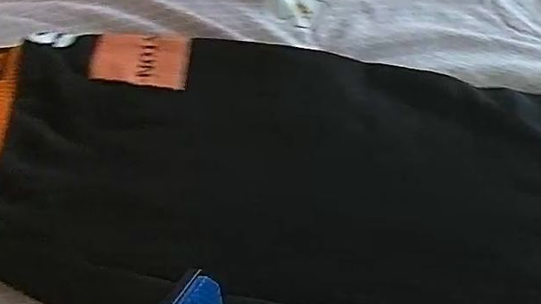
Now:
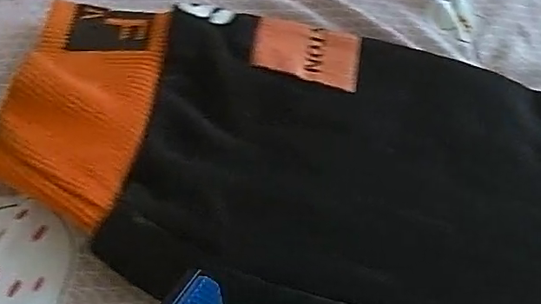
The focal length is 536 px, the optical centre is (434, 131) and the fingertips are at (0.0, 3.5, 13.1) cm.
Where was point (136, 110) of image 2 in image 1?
out of view
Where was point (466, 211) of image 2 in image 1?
[284, 186]
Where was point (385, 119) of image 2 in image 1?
[211, 110]
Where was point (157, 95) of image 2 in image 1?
[11, 117]
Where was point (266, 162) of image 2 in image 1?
[98, 162]
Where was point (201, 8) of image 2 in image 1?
[47, 35]
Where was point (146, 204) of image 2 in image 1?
out of view
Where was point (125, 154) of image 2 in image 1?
out of view
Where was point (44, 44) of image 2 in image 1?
out of view
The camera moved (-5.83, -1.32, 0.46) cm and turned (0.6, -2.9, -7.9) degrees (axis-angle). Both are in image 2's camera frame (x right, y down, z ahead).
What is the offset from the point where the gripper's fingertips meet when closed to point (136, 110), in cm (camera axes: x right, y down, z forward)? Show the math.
In image 1: out of view, so can't triangulate
Estimated depth ≈ 15.0 cm
Right of the camera ≈ -9.4 cm
Down from the camera ≈ -0.7 cm
Offset = (right, down, depth) - fingertips = (-9.4, -0.7, 15.0) - (0.0, 3.5, 13.1) = (-9.4, -4.2, 1.9) cm
Would the fingertips close on that exact spot? no
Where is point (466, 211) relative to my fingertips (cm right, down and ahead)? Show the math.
In image 1: (284, 186)
Lens distortion: small
Corrected for the turn = (284, 186) rotated by (-0.6, 2.9, 7.9) degrees = (306, 172)
Parallax in x = 306 - 466 = -160 px
Pixels from centre = 306 - 434 = -128 px
Depth = (focal length * move right - pixels from centre * move ahead) / parallax = (536 * (-5.83) - (-128) * 0.46) / (-160) = (-3124.88 - (-58.88)) / (-160) = -3066 / (-160) = 19.2 cm
Right of the camera = (x - centre x) * depth / focal length = (466 - 434) * 19.2 / 536 = 1.1 cm
Down from the camera = (y - centre y) * depth / focal length = (211 - 131) * 19.2 / 536 = 2.9 cm
Offset = (right, down, depth) - fingertips = (1.1, 2.9, 19.2) - (0.0, 3.5, 13.1) = (1.1, -0.6, 6.1) cm
Would the fingertips close on that exact spot? no
